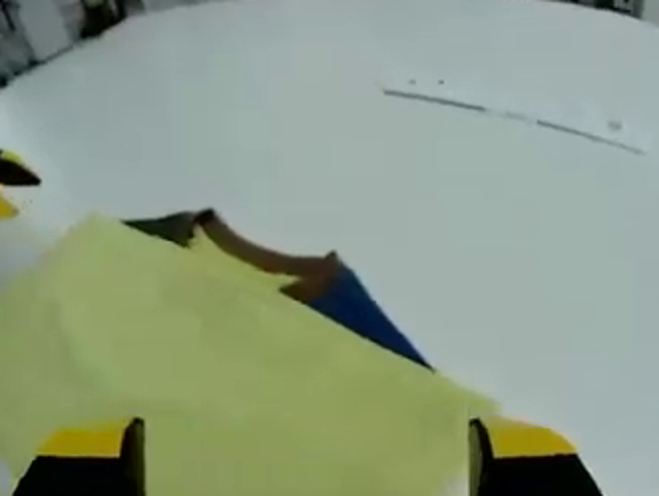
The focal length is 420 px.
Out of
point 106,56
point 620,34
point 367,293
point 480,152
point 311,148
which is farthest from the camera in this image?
point 106,56

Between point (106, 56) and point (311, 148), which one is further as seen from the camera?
point (106, 56)

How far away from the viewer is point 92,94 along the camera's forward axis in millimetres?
724

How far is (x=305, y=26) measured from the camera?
2.426 ft

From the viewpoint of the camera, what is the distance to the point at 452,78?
0.455 meters

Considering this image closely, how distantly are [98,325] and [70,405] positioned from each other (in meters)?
0.061

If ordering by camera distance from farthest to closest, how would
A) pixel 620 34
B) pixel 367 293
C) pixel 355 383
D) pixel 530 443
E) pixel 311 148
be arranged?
1. pixel 620 34
2. pixel 311 148
3. pixel 367 293
4. pixel 355 383
5. pixel 530 443

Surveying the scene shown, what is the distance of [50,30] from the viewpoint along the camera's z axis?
4.171m

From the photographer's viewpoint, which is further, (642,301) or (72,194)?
(72,194)

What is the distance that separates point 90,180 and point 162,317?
0.277 m

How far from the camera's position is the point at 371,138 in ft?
1.245

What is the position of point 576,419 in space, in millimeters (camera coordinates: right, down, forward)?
(120, 83, 168)

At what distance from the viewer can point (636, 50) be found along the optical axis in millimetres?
485

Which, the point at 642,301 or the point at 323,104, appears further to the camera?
the point at 323,104

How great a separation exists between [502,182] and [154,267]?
26.9 centimetres

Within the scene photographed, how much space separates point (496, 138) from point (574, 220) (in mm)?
121

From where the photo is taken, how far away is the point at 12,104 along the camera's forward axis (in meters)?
0.969

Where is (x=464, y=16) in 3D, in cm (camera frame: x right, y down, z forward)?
(25.1, -41.6, 65.8)

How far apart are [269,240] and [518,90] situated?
0.325 m

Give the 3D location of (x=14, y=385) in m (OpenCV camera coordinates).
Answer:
(-0.222, 0.101, 0.228)

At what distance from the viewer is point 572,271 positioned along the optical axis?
23.2 centimetres

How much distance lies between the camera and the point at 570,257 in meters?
0.239

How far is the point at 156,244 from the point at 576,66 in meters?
0.535
